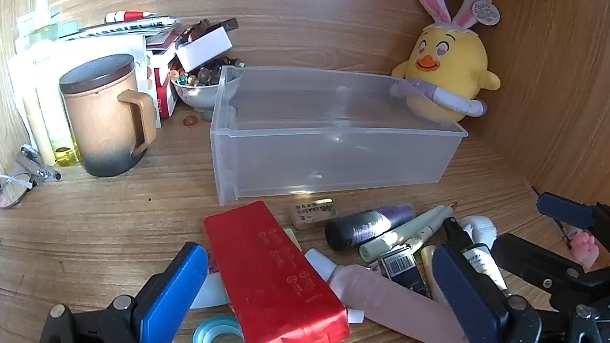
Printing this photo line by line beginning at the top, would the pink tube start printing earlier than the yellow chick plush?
no
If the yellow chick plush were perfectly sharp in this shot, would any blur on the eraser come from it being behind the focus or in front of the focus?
in front of the focus
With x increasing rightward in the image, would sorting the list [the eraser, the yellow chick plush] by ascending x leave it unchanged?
yes
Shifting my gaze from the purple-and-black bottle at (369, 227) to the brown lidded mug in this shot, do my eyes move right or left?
left
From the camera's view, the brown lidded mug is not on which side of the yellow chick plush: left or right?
right
